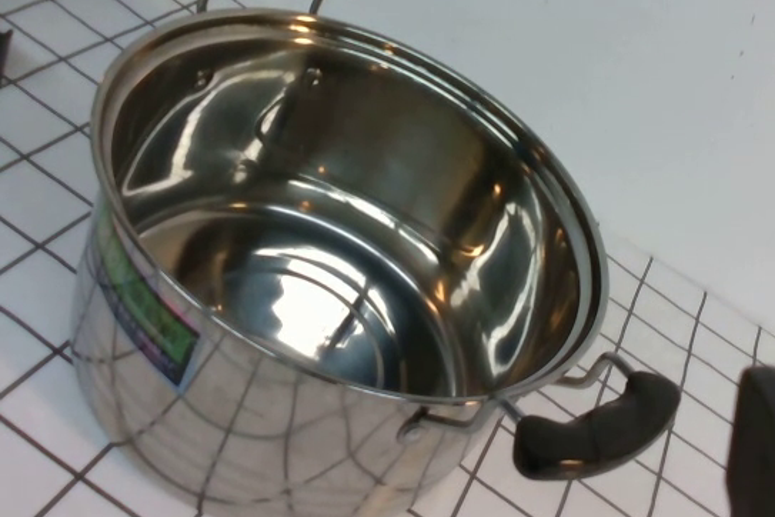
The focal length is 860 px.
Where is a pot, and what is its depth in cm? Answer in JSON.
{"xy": [340, 260], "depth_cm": 49.2}
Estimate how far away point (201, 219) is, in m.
0.455
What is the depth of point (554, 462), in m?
0.268
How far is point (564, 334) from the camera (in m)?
0.375
